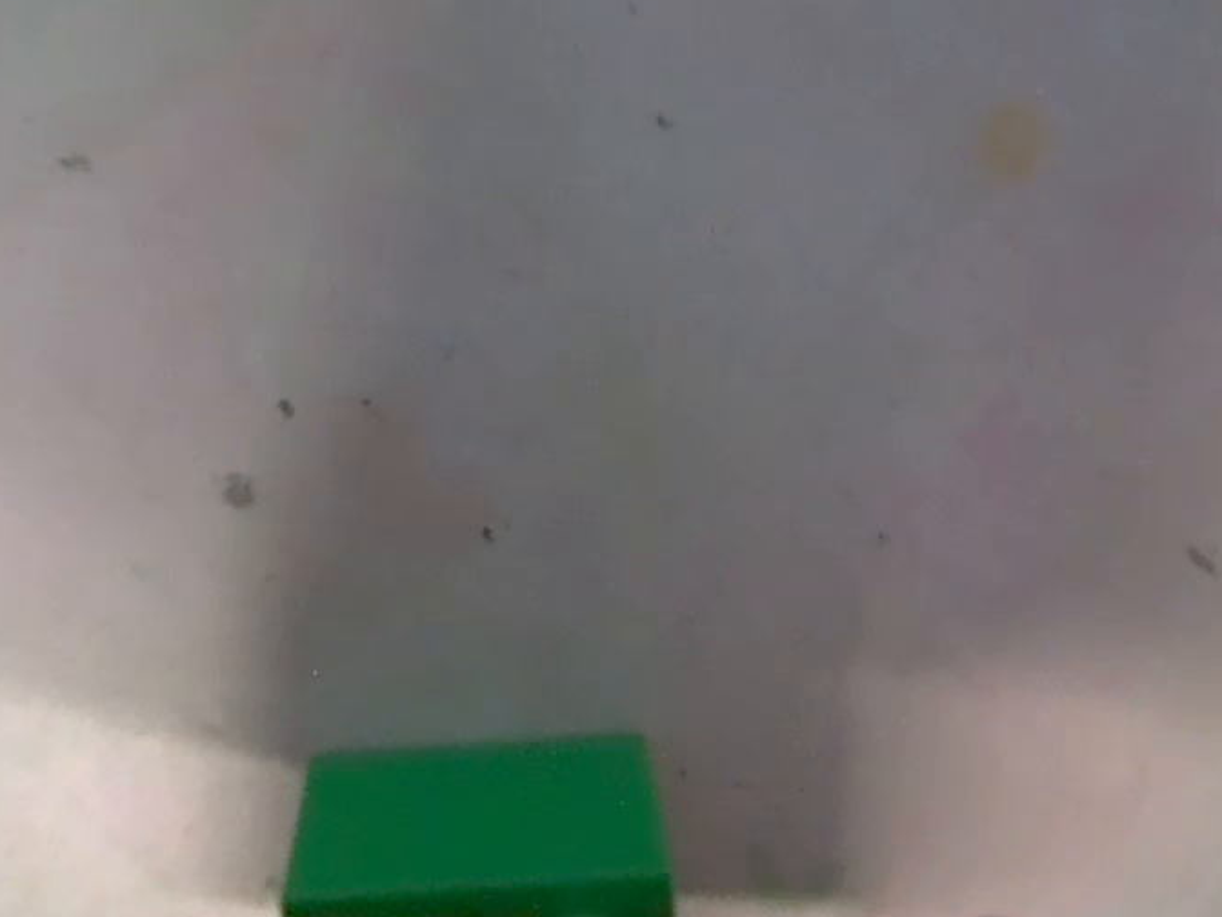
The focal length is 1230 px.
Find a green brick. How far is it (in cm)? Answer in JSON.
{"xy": [479, 832], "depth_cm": 10.6}
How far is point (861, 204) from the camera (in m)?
0.11
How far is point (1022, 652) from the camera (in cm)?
11.6
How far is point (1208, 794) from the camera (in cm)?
12.0
